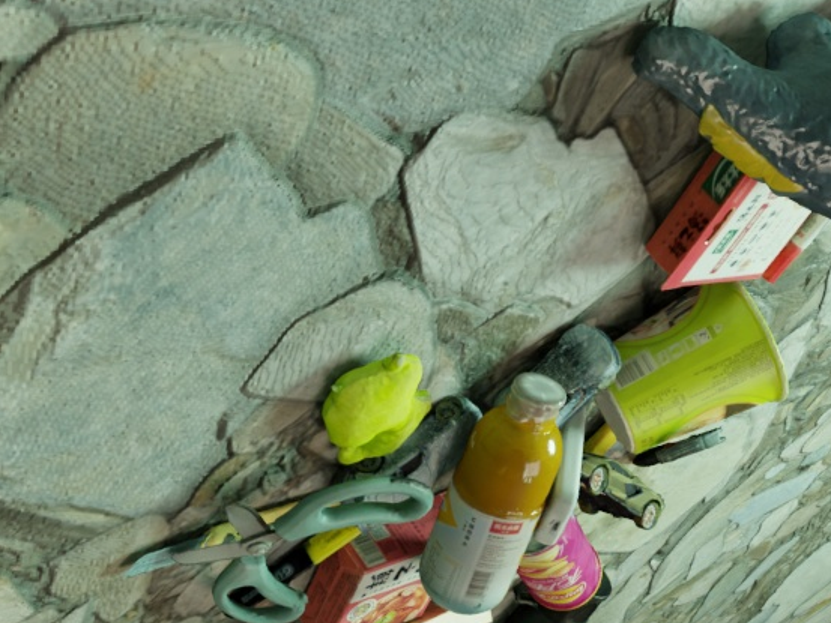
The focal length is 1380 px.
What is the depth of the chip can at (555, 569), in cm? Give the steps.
Opposite edges: (530, 596), (593, 545)
True size across the line of sight ≈ 6.8 cm
Apparent size = √((593 − 530)² + (596 − 545)²) = 81 px
Distance = focal length × true size ÷ apparent size = 1380 × 6.8 ÷ 81 = 115.9 cm
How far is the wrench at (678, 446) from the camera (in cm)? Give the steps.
Opposite edges: (632, 464), (722, 435)
True size across the line of sight ≈ 7.7 cm
Apparent size = √((722 − 632)² + (464 − 435)²) = 95 px
Distance = focal length × true size ÷ apparent size = 1380 × 7.7 ÷ 95 = 111.9 cm
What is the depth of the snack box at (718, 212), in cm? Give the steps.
Opposite edges: (743, 174), (666, 290)
True size across the line of sight ≈ 9.4 cm
Apparent size = √((743 − 666)² + (290 − 174)²) = 139 px
Distance = focal length × true size ÷ apparent size = 1380 × 9.4 ÷ 139 = 93.3 cm
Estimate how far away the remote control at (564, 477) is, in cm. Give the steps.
Opposite edges: (585, 408), (548, 547)
True size across the line of sight ≈ 10.5 cm
Apparent size = √((585 − 548)² + (547 − 408)²) = 144 px
Distance = focal length × true size ÷ apparent size = 1380 × 10.5 ÷ 144 = 100.6 cm
